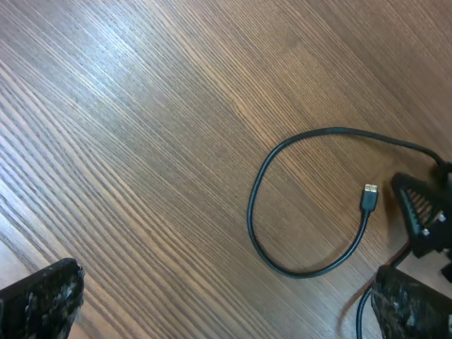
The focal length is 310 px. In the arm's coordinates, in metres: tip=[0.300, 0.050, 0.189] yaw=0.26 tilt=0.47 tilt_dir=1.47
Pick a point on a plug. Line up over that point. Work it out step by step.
Plug: pixel (369, 192)
Where the gripper would land: (192, 200)
Error right in the image ≈ 0.184 m
Error up in the image ≈ 0.008 m
Image right, in the arm's axes = (cos(yaw), sin(yaw)) = (cos(0.26), sin(0.26)) = (0.966, 0.257)
Image up, in the arm's axes = (-sin(yaw), cos(yaw)) = (-0.257, 0.966)
Move = error right × image right + error up × image up = 0.184 × (0.966, 0.257) + 0.008 × (-0.257, 0.966) = (0.176, 0.055) m
Target = tip + move = (0.300, 0.050) + (0.176, 0.055) = (0.476, 0.105) m
Length of the move = √(0.176² + 0.055²) = 0.184 m
Already lined up (within 0.02 m)? 0.184 ≥ 0.02, so no
